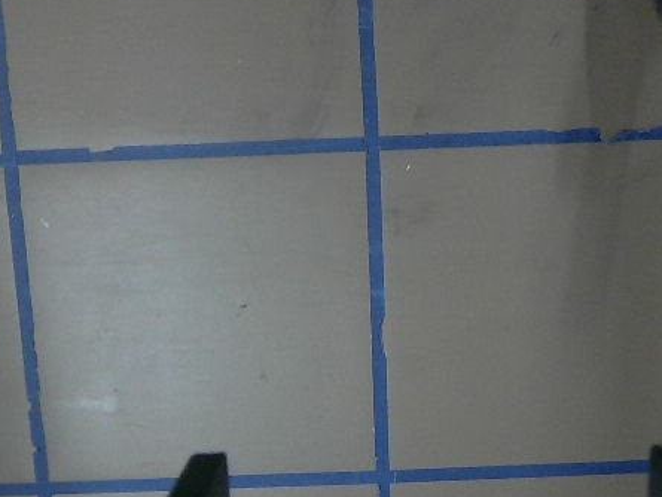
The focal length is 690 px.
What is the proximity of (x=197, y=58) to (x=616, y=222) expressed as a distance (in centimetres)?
30.4

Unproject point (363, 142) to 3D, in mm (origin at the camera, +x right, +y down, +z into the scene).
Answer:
(22, -72, 463)

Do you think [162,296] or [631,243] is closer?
[631,243]

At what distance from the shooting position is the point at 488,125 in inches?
17.92

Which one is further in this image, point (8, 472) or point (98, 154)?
point (8, 472)

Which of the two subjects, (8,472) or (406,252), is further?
(8,472)

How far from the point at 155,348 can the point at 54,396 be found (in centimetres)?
8.1

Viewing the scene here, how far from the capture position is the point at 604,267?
0.465m

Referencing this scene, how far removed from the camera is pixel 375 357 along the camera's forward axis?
488 millimetres

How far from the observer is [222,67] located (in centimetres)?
46.2

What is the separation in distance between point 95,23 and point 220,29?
83 millimetres

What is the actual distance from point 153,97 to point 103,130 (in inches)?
1.62

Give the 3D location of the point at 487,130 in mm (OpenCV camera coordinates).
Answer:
(105, -80, 456)

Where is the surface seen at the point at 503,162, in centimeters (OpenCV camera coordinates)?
(11.7, -5.8, 45.9)

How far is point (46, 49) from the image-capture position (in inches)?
18.44

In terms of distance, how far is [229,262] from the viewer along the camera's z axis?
1.587ft

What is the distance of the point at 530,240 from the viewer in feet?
1.529

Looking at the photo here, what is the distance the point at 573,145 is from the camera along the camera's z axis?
45.3cm

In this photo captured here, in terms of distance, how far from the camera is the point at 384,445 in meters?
0.498

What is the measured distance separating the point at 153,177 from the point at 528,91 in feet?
0.851

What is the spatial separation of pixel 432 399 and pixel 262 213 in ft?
0.580
